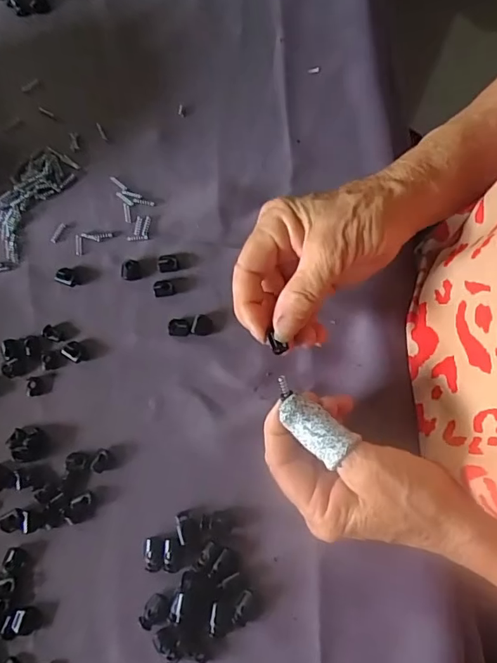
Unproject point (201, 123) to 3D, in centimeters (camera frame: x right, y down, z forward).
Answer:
(-3.7, -16.6, 37.9)

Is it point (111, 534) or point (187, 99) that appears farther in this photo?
point (187, 99)

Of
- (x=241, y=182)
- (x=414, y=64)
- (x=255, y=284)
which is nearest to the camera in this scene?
(x=255, y=284)

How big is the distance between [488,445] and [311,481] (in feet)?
0.316

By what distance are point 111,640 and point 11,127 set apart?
38.9cm

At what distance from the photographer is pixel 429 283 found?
314 millimetres

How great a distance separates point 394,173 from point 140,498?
26.4 cm

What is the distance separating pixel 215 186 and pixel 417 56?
2.948 feet

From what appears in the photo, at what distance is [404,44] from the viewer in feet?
3.265

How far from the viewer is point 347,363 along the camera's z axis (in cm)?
33.5

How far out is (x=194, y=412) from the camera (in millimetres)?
332

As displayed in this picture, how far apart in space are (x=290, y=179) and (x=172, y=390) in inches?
7.43

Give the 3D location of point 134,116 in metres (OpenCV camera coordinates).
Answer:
(-0.093, -0.174, 0.384)

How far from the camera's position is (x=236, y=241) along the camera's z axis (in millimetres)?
356

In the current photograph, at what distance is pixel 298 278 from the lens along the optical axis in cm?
26.8

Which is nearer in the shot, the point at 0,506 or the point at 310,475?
the point at 310,475

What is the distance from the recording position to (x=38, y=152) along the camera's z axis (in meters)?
0.378

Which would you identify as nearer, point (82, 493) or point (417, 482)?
point (417, 482)

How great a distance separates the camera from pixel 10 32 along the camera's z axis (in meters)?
0.402

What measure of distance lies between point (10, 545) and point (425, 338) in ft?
1.014

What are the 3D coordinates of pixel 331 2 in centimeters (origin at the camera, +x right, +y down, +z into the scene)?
(6.8, -27.2, 39.2)

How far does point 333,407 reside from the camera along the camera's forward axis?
299 mm

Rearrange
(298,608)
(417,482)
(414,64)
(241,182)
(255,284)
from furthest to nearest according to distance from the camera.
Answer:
(414,64), (241,182), (298,608), (255,284), (417,482)
